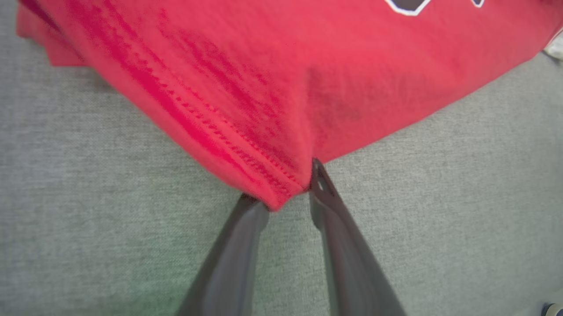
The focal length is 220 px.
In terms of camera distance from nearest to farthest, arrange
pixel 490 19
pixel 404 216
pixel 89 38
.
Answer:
1. pixel 89 38
2. pixel 404 216
3. pixel 490 19

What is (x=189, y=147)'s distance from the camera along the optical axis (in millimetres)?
93

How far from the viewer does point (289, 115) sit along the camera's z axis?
3.98 inches

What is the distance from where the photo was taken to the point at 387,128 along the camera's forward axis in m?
0.122

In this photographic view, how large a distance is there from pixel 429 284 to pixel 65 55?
0.218m

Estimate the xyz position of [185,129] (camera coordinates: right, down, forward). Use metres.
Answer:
(-0.041, -0.009, 0.091)

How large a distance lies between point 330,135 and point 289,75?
36mm

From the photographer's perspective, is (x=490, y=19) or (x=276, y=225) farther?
(x=490, y=19)

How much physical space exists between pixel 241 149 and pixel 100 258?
0.238 ft

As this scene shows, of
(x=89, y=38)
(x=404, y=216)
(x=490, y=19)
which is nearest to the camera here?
(x=89, y=38)

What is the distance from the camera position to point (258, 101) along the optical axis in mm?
101

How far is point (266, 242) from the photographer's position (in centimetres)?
10.1

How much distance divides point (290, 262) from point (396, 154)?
0.277 ft

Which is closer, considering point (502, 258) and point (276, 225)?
point (276, 225)

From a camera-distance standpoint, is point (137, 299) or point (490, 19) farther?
point (490, 19)

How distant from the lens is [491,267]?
0.133 m

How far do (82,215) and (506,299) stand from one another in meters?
0.258

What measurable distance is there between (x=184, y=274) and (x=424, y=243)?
0.129m

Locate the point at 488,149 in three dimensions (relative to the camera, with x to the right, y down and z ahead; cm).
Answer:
(14.6, -0.1, 14.7)

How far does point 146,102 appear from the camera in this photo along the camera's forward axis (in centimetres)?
9.0

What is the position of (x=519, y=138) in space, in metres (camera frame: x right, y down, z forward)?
(0.185, -0.010, 0.159)

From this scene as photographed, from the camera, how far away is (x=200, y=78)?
0.320 feet

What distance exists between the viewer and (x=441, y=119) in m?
0.139
